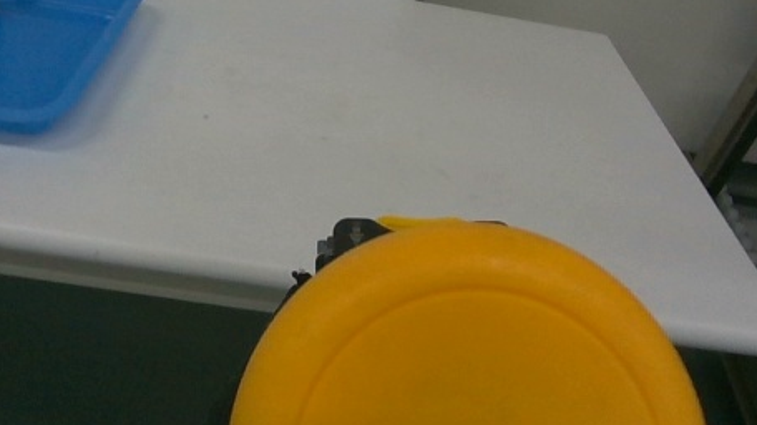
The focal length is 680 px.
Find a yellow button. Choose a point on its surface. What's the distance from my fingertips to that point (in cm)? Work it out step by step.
Where the fingertips would meet: pixel (406, 318), depth ≈ 10.1 cm
Yellow button: pixel (465, 384), depth ≈ 7.6 cm
Forward = object depth - fingertip depth = 7.6 - 10.1 = -2.5 cm
Right of the fingertips ≈ 0.4 cm
Down from the fingertips ≈ 0.2 cm
Distance = √(forward² + right² + down²) = √((-2.5)² + 0.4² + 0.2²) = 2.5 cm
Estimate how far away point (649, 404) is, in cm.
7.3
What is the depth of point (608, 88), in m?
0.735
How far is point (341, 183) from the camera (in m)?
0.523
